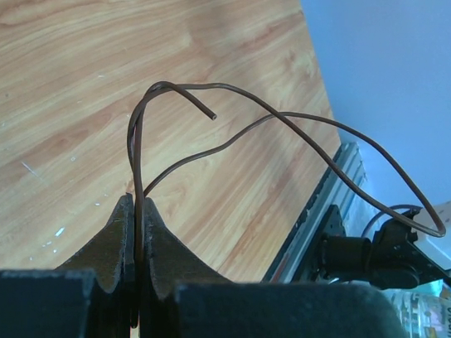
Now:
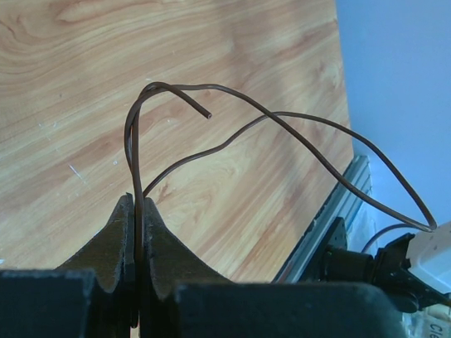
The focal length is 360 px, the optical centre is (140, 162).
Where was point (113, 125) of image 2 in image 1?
[68, 122]
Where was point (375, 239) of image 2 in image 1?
[374, 221]
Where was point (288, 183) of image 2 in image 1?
[270, 173]
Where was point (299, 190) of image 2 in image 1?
[284, 179]
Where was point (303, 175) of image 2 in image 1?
[286, 164]
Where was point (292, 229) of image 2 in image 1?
[281, 219]
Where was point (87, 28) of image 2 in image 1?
[30, 30]
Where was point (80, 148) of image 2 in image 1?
[32, 146]
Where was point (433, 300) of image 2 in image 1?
[432, 276]
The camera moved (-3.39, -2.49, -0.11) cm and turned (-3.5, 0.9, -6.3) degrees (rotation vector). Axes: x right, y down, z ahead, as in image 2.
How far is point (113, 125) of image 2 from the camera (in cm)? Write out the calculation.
Same point in image 1: (68, 122)
Lens distortion: small
Without the rotation = (68, 122) rotated by (3.5, -0.9, 6.3) degrees = (68, 91)
Parallax in x = 68 - 113 = -45 px
Pixels from centre = 68 - 140 = -72 px
Depth = (focal length * move right - pixels from centre * move ahead) / parallax = (360 * (-3.39) - (-72) * (-0.11)) / (-45) = (-1220.4 - 7.92) / (-45) = -1228.32 / (-45) = 27.3 cm
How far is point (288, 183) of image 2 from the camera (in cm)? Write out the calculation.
Same point in image 1: (270, 173)
Lens distortion: small
Without the rotation = (270, 173) rotated by (3.5, -0.9, 6.3) degrees = (263, 165)
Parallax in x = 263 - 288 = -25 px
Pixels from centre = 263 - 140 = 123 px
Depth = (focal length * move right - pixels from centre * move ahead) / parallax = (360 * (-3.39) - 123 * (-0.11)) / (-25) = (-1220.4 - (-13.53)) / (-25) = -1206.87 / (-25) = 48.3 cm
